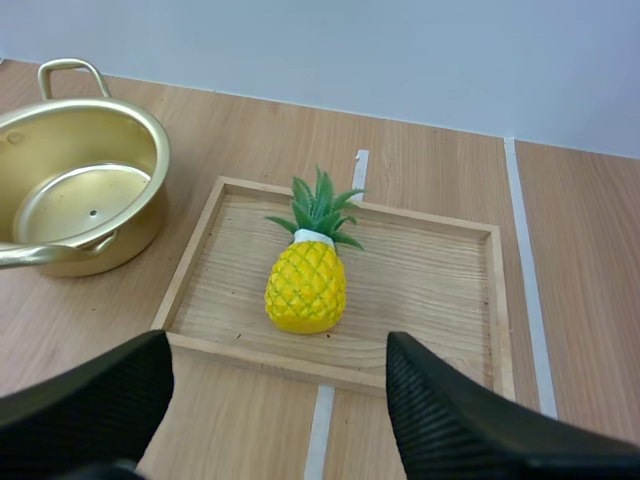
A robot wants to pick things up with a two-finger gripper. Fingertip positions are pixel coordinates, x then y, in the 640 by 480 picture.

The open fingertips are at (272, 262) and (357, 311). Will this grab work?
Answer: Yes

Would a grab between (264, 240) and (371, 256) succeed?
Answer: Yes

